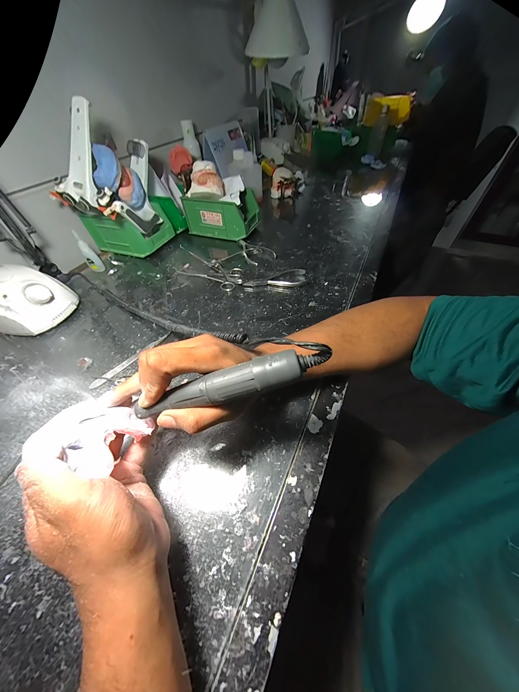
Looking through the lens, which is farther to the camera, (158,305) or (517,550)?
(158,305)

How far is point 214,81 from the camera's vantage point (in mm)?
910

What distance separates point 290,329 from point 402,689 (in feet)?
1.255

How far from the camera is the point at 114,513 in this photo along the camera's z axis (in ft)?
0.456

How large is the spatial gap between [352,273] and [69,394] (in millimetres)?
517

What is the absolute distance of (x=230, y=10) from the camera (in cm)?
73.2

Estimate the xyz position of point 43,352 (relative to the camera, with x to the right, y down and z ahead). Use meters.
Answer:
(-0.346, 0.010, 0.363)

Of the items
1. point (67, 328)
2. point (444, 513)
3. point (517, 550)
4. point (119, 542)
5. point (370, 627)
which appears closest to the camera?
point (119, 542)

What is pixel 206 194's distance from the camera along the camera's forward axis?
20.65 inches

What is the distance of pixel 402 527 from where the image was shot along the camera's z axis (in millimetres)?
274

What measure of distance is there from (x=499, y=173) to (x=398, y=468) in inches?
63.76

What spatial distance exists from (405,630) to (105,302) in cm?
61.0

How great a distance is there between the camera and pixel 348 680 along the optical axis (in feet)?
0.917

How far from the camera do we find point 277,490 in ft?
0.751

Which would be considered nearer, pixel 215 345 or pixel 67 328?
pixel 215 345

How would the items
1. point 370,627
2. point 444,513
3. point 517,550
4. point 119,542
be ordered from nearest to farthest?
point 119,542 < point 517,550 < point 444,513 < point 370,627

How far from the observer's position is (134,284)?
0.467 m

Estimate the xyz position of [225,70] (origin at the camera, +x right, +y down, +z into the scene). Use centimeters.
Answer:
(-12.6, -103.1, 85.0)

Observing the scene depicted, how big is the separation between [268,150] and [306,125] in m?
0.346

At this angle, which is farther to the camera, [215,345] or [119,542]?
[215,345]

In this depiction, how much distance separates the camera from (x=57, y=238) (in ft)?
1.645

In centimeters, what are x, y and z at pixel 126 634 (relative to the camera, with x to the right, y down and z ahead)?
(-7.2, 15.6, 12.3)

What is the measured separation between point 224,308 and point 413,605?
16.86 inches
